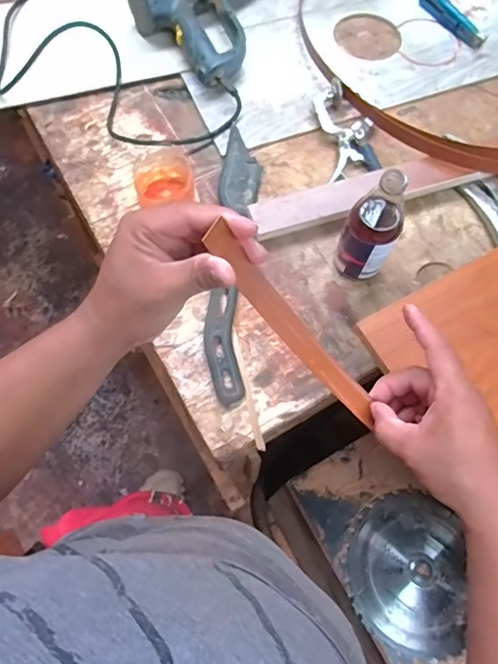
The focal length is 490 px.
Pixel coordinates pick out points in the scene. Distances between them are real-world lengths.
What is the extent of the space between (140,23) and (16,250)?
1.022 m

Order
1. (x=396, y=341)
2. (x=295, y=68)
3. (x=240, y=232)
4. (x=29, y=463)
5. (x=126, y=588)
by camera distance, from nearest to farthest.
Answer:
(x=126, y=588) → (x=240, y=232) → (x=29, y=463) → (x=396, y=341) → (x=295, y=68)

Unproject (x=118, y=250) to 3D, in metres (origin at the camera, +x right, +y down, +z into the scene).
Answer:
(-0.085, -0.053, 0.318)

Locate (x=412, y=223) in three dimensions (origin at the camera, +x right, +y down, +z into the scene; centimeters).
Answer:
(22.4, -14.9, 67.4)

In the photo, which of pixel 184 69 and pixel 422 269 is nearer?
pixel 422 269

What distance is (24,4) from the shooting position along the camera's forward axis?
2.573 feet

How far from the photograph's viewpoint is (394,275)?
0.644m

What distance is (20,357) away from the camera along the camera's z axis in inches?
13.51

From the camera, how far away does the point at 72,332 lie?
33.4 centimetres

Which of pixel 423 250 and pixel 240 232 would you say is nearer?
pixel 240 232

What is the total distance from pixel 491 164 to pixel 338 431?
29.27 inches

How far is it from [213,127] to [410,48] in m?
0.362

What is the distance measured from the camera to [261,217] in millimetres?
634

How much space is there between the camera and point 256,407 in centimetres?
56.9

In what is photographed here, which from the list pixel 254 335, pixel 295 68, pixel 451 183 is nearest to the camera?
pixel 254 335

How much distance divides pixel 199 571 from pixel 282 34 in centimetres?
80.3

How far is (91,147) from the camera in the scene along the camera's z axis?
704mm

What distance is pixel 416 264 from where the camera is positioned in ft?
2.129

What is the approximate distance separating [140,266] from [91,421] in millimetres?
1178

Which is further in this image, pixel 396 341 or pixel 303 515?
pixel 303 515

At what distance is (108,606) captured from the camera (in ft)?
0.740

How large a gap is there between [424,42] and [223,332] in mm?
606

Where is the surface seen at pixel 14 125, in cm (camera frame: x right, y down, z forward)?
(-80.8, -71.2, 169.5)
